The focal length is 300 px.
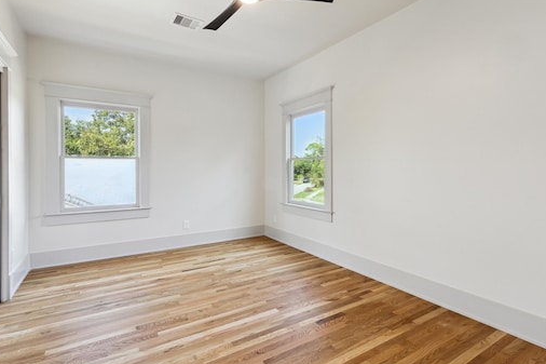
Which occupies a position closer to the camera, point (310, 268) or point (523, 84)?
point (523, 84)

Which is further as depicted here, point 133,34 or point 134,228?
point 134,228

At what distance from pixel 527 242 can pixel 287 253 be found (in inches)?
108

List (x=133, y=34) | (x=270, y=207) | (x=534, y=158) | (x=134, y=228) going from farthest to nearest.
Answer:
(x=270, y=207), (x=134, y=228), (x=133, y=34), (x=534, y=158)

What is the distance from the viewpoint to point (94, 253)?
13.1ft

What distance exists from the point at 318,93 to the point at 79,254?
375 cm

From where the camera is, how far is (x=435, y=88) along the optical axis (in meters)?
2.67

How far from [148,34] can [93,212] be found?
7.73 ft

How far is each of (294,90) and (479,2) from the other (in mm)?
2549

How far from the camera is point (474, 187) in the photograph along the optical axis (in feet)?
7.98

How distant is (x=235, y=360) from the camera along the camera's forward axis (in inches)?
77.1

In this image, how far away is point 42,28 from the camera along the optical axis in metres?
3.33

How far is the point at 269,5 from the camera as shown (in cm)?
281

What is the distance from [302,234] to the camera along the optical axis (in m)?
4.43

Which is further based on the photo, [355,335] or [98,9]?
[98,9]

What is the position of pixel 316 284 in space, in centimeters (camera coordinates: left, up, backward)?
(-46, -107, -317)

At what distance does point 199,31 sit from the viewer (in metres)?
3.38

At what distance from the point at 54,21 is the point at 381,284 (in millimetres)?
4415

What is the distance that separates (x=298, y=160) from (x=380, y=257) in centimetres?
196

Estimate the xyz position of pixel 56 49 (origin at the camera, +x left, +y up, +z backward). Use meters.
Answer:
(2.65, 1.63, -3.68)

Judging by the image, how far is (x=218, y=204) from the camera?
4.91 meters

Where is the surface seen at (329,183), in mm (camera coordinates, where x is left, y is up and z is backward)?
(-742, -11, -3891)

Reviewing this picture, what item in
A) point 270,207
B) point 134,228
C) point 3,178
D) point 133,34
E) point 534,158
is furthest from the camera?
point 270,207
